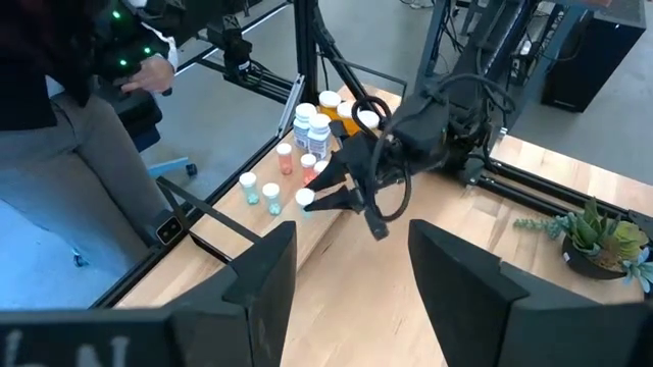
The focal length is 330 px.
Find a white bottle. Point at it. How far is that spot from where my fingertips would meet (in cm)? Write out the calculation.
Where the fingertips would meet: pixel (357, 238), depth ≈ 10.9 cm
White bottle: pixel (304, 110), depth ≈ 64.0 cm
Ahead = object depth − fingertip depth = 64.0 − 10.9 = 53.1 cm
Right of the fingertips ≈ -5.1 cm
Down from the fingertips ≈ -15.8 cm
Total distance = √(ahead² + right² + down²) = √(53.1² + (-5.1)² + (-15.8)²) = 55.6 cm
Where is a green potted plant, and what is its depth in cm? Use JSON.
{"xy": [606, 251], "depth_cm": 48.4}
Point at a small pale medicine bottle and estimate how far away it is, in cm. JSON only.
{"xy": [270, 189], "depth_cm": 53.8}
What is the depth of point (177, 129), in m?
2.052
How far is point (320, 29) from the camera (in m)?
0.659
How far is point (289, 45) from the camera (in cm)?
276.6
